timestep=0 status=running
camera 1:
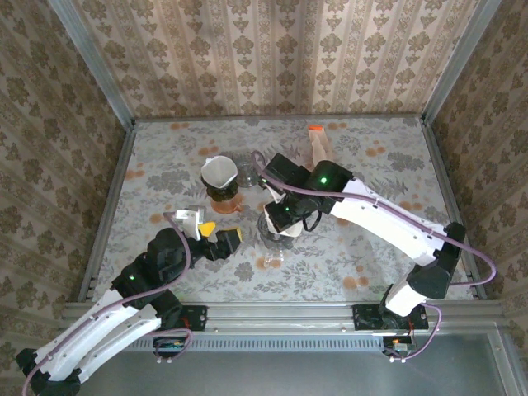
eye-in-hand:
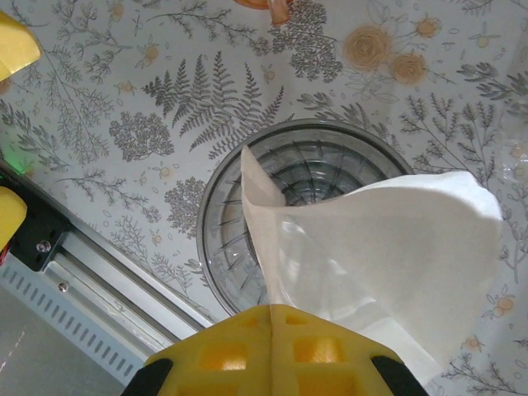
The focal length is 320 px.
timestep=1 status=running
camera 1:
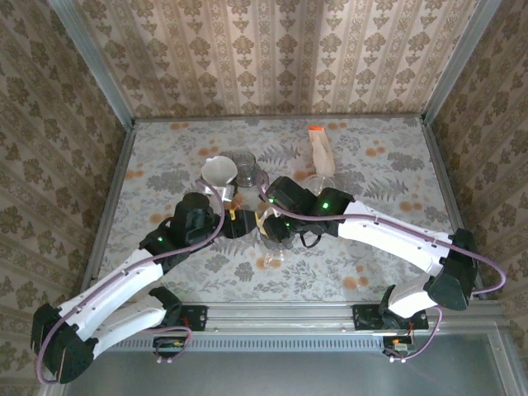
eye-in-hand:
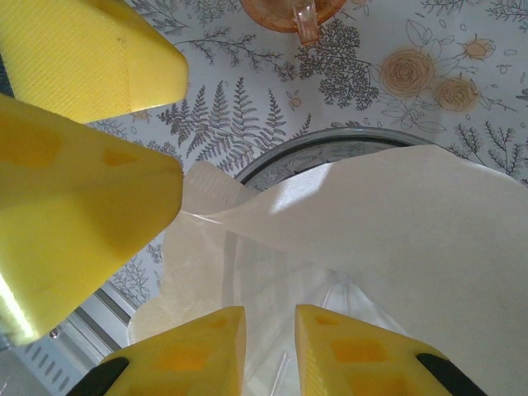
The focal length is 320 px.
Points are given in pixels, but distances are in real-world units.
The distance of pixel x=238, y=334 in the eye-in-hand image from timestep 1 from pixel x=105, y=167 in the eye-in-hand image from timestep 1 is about 49 mm.
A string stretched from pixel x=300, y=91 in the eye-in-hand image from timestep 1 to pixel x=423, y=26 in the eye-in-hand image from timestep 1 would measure 111 mm.
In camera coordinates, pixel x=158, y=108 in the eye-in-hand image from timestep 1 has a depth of 310 mm.
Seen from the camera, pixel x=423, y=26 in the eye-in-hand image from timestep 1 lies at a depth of 259 mm.
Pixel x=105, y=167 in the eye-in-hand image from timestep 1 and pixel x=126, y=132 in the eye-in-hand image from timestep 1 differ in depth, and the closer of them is pixel x=105, y=167 in the eye-in-hand image from timestep 1.
